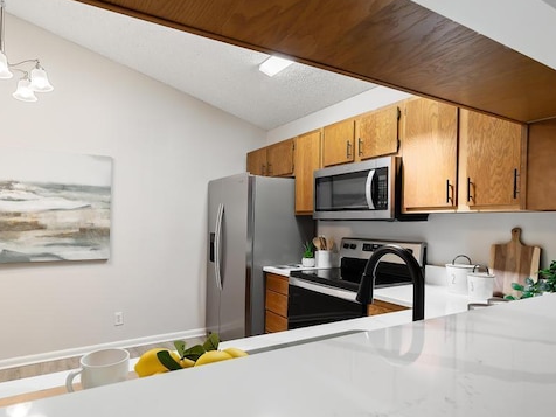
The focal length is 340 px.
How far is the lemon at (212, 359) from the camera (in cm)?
62.2
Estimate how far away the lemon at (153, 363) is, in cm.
68.2
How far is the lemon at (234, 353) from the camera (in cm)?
69.5
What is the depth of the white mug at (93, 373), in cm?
69.7
